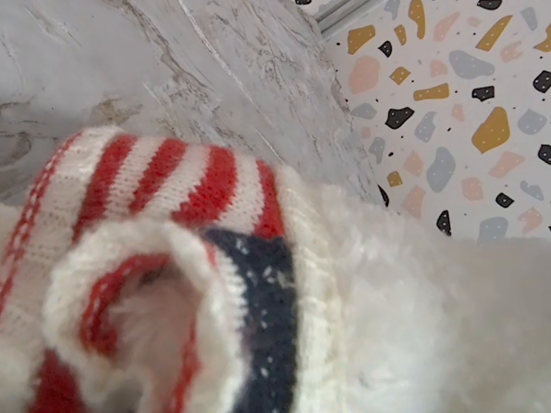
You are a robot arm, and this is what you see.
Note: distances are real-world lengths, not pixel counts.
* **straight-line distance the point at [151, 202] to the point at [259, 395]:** 4.7 cm.
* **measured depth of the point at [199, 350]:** 9.2 cm.
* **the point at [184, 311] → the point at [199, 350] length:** 0.8 cm.
